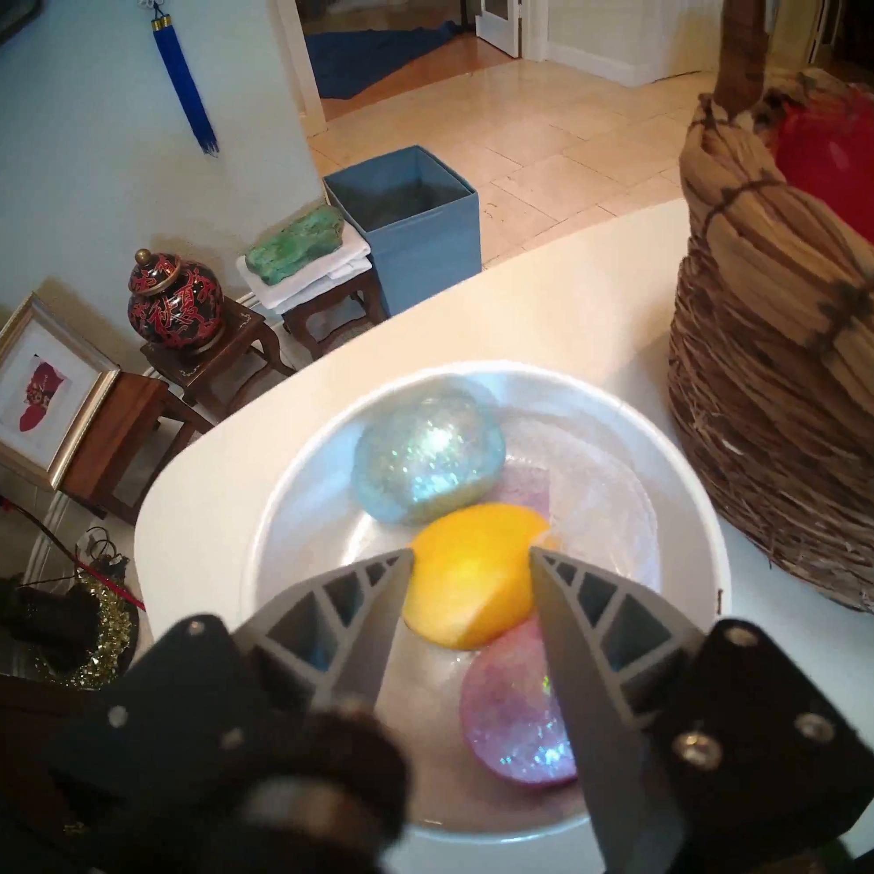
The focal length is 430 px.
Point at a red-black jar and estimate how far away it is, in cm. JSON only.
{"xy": [175, 299], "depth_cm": 81.8}
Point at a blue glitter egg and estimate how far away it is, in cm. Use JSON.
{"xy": [430, 466], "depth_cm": 13.1}
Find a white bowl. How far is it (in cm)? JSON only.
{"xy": [696, 508], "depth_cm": 12.0}
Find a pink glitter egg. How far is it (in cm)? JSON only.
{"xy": [512, 721], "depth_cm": 10.0}
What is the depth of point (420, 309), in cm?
24.0
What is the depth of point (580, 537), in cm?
15.2
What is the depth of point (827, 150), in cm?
14.3
